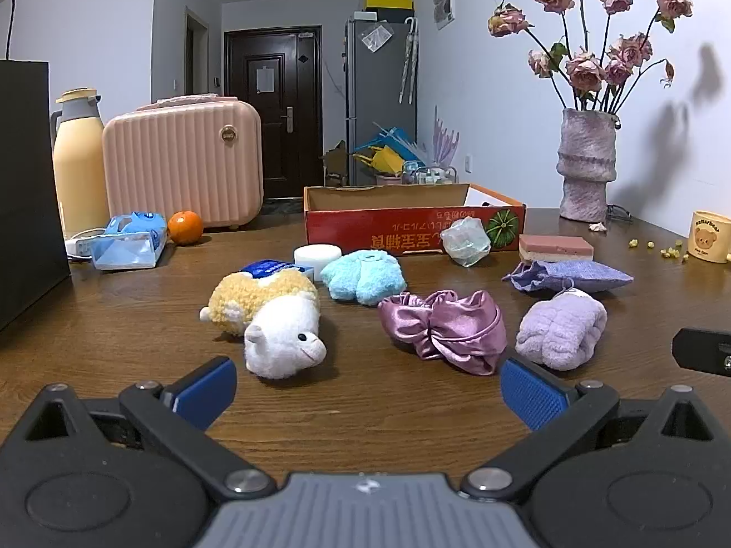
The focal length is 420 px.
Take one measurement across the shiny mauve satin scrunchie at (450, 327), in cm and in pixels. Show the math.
Real size: about 10.0 cm
Edge pixels: (386, 331), (506, 333)
Size in pixels = sqrt((506 - 386)^2 + (333 - 331)^2) = 120 px
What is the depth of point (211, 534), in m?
0.045
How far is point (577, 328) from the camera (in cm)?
30.0
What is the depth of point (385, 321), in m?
0.355
